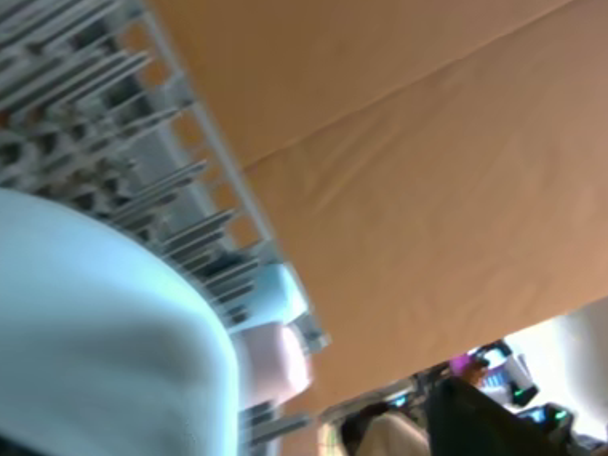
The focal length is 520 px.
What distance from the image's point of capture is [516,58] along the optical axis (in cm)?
68.1

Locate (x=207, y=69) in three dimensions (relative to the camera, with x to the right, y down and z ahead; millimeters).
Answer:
(-129, -211, 680)

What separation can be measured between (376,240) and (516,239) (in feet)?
0.639

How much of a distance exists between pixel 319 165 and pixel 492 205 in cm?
24.7

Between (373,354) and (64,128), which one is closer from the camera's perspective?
(64,128)

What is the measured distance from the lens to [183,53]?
2.205 feet

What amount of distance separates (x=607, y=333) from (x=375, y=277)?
3613 mm

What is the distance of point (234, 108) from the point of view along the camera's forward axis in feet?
2.297

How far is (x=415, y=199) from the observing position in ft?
2.436

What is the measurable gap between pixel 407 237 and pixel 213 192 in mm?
326

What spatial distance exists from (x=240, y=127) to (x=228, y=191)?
20.0 centimetres

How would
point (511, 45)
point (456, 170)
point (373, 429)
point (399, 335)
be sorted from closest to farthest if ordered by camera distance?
point (511, 45), point (456, 170), point (399, 335), point (373, 429)

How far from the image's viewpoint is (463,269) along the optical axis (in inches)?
30.50

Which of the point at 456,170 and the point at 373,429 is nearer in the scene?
the point at 456,170

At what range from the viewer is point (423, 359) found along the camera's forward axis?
82.0cm

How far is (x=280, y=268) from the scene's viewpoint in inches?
20.87

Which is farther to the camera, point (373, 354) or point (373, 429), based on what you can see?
point (373, 429)

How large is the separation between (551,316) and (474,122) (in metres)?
0.317

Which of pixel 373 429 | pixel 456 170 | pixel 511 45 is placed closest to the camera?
pixel 511 45

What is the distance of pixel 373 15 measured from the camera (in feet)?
2.168

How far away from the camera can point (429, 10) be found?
25.97 inches

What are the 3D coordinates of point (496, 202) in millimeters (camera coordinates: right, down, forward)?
(266, -36, 743)

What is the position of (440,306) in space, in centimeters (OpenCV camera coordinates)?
(20.1, 11.6, 79.3)
